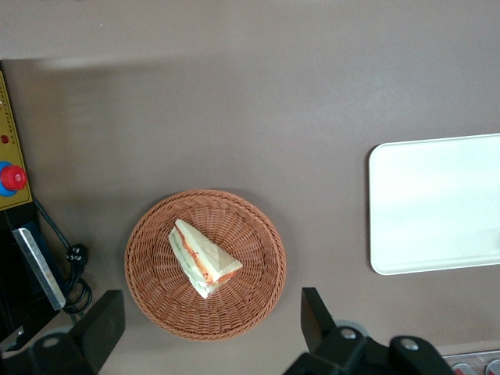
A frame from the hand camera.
Q1. I'd like to know the width of the round reddish-brown basket. Report lengths in centimetres.
A1. 29.3 centimeters

Q2. Of the sandwich and the cream tray, which has the smaller depth?
A2. the sandwich

